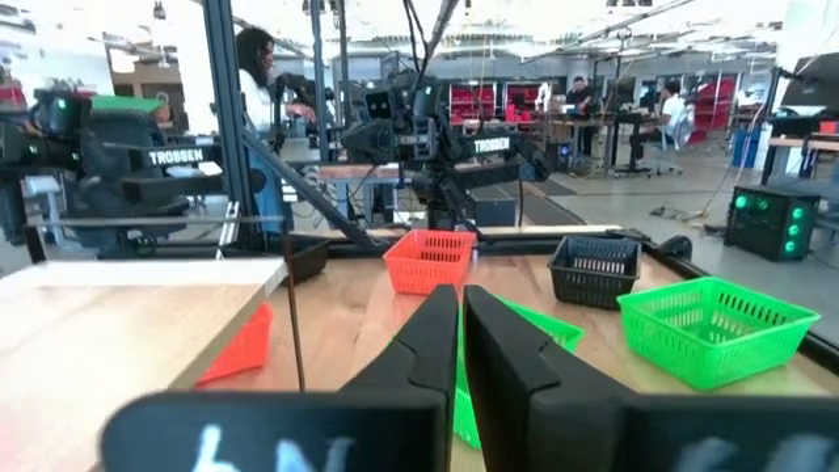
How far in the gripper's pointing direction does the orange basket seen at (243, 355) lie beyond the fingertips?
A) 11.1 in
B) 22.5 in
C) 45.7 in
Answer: A
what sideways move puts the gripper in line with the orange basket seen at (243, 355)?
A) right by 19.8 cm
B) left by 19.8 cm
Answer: B
